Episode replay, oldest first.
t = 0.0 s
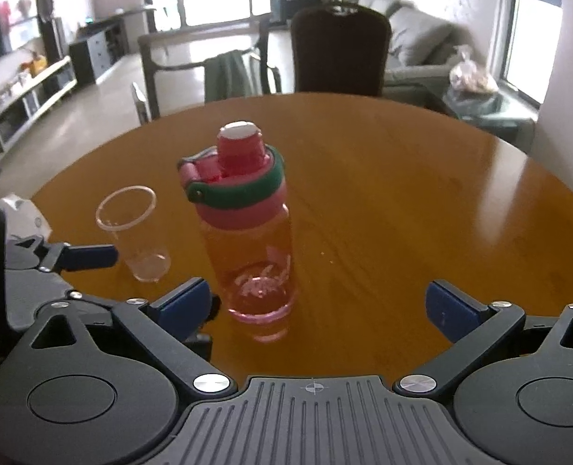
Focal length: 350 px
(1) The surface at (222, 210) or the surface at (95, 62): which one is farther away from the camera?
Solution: The surface at (95, 62)
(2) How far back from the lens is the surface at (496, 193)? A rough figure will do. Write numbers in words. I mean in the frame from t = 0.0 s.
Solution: Four hundred forty-four millimetres
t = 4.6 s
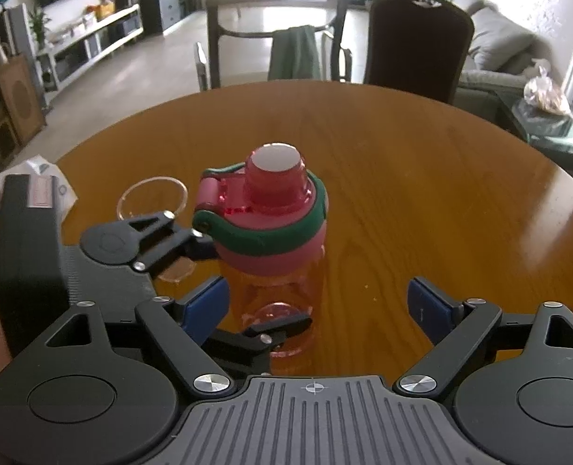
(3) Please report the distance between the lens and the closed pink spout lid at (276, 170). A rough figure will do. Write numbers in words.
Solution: One hundred sixty-two millimetres
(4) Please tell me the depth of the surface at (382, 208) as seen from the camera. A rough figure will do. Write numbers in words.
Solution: Four hundred twelve millimetres
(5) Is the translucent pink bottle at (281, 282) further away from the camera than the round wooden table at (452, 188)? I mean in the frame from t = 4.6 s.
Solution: No
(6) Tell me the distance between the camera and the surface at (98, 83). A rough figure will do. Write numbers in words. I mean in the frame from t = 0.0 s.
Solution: Three thousand four hundred eighty-four millimetres
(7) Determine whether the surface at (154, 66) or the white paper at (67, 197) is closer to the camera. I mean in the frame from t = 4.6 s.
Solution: The white paper at (67, 197)
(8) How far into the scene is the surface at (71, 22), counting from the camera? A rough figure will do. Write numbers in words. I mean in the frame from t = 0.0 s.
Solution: Three thousand two hundred forty millimetres
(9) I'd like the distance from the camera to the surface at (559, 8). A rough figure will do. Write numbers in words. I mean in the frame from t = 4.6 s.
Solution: One thousand one hundred seven millimetres
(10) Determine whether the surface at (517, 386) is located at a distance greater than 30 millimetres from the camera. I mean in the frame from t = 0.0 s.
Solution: Yes
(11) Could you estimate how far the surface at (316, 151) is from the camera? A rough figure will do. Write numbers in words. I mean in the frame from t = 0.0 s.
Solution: Five hundred fifty-five millimetres
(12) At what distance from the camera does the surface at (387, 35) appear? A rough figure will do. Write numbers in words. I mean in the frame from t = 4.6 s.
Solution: One thousand fifty-four millimetres
